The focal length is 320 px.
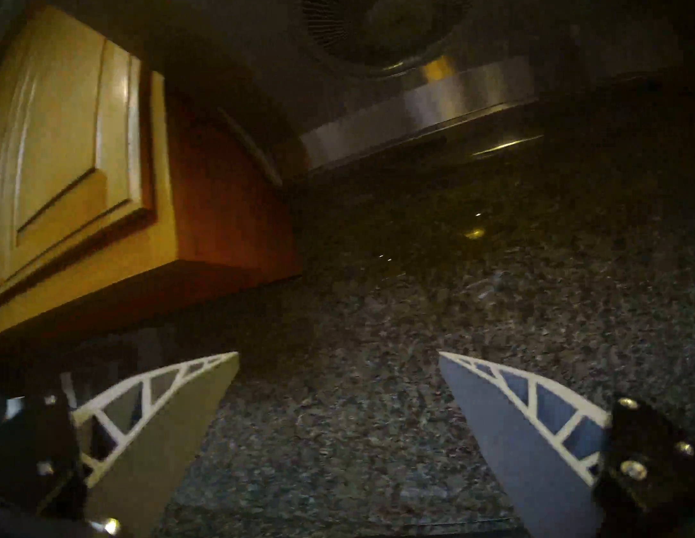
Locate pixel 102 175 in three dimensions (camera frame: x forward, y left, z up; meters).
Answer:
(0.318, 0.280, 0.109)

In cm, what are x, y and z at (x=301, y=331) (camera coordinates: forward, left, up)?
(55.1, 8.2, -11.1)

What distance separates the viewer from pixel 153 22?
24.5 centimetres

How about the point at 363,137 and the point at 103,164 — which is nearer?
the point at 103,164

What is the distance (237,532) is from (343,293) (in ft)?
1.641

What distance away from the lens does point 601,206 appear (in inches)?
16.08

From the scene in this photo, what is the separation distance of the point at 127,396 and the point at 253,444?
602mm

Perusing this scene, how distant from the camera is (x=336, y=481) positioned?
512 millimetres

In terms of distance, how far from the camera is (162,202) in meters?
0.305

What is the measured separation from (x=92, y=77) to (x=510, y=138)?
1.968 ft

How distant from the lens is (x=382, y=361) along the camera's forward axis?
500 mm

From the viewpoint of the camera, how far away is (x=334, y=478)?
51.4 centimetres

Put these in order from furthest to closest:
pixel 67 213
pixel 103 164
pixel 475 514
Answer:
pixel 475 514 → pixel 67 213 → pixel 103 164

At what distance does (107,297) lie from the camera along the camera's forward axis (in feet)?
1.282

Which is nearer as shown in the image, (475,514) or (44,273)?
(44,273)

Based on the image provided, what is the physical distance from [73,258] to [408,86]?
50.1 centimetres

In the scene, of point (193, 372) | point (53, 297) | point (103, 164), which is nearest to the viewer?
point (193, 372)

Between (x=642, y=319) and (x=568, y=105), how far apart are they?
328 mm

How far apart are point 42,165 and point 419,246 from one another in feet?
1.947

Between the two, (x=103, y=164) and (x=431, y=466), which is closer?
(x=103, y=164)

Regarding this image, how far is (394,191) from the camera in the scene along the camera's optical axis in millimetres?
509

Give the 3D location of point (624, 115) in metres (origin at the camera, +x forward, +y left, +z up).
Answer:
(0.395, -0.421, 0.234)

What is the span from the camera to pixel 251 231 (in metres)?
0.423
